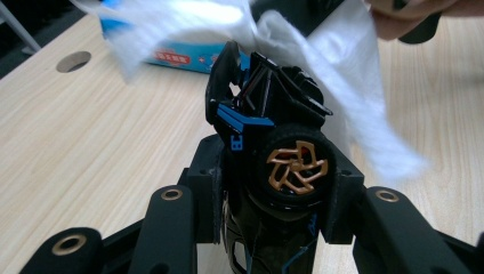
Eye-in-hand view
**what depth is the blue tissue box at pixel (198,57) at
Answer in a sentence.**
Its depth is about 28.1 cm.

